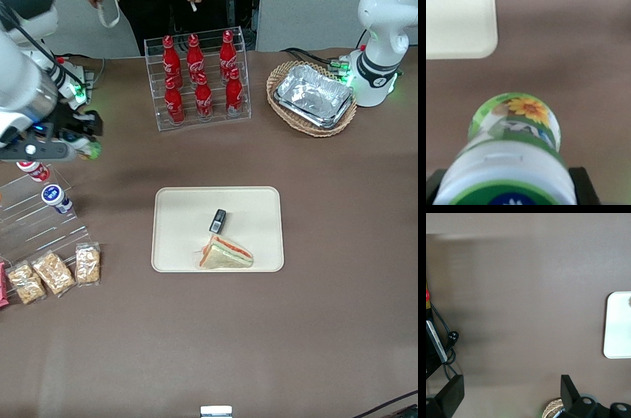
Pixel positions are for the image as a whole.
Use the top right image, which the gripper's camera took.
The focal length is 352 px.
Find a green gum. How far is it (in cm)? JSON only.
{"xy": [506, 203], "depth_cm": 11.7}
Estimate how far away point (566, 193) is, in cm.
12.0
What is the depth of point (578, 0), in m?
0.539
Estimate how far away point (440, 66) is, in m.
0.585
